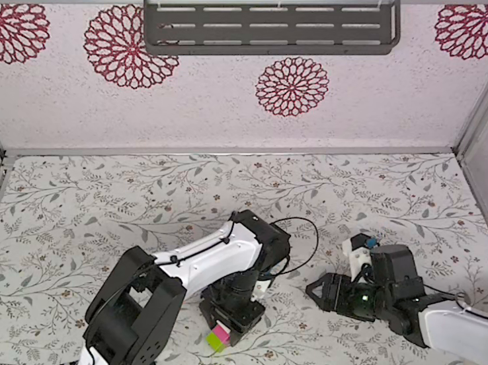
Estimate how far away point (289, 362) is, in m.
0.90
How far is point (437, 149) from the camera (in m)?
1.27
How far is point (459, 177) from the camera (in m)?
1.20
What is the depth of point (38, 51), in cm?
106.4
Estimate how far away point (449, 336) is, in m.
0.62
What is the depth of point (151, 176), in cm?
119.5
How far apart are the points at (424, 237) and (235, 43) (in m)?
0.59
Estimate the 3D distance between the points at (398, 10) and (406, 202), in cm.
43.6
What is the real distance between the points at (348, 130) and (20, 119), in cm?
81.9
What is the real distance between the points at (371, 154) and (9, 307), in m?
0.91
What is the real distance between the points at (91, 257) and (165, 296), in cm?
51.7
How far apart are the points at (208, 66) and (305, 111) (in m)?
0.27
